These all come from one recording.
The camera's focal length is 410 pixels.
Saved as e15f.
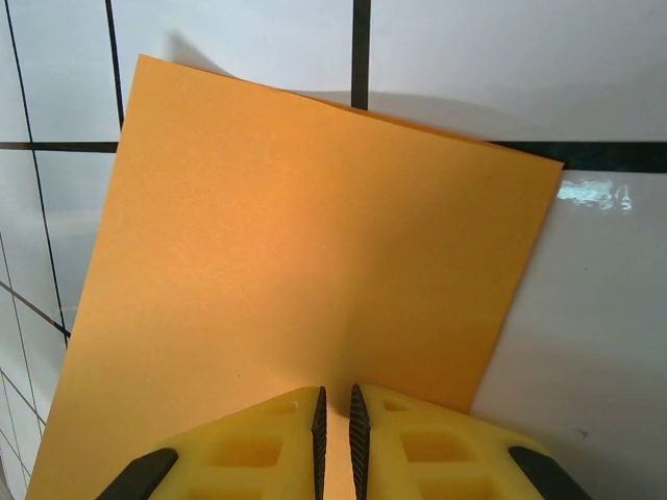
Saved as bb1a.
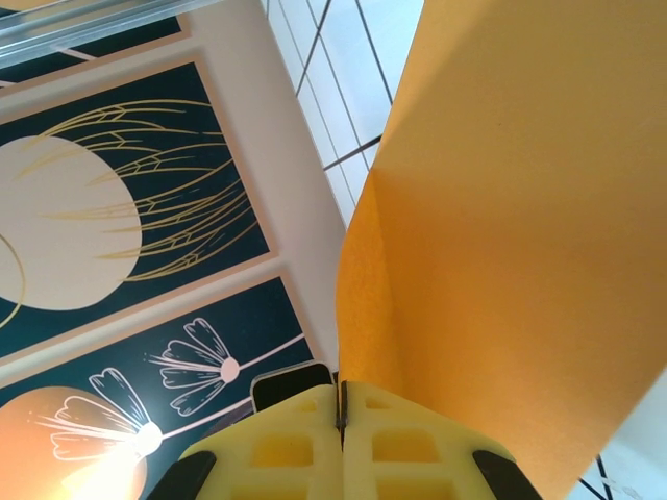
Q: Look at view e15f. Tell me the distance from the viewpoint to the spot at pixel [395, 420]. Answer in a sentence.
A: The estimated depth of the spot at pixel [395, 420] from the camera is 72 millimeters.
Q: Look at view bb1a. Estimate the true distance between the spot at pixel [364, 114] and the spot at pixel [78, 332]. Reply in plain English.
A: Straight-line distance, the spot at pixel [364, 114] to the spot at pixel [78, 332]: 560 millimeters.
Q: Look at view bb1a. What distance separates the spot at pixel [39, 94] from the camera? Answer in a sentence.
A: The scene depth at the spot at pixel [39, 94] is 574 millimeters.
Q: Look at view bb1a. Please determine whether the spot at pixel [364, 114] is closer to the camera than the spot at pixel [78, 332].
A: Yes
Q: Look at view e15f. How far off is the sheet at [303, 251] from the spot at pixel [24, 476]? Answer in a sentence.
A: The vector from the spot at pixel [24, 476] to the sheet at [303, 251] has a length of 489 millimeters.
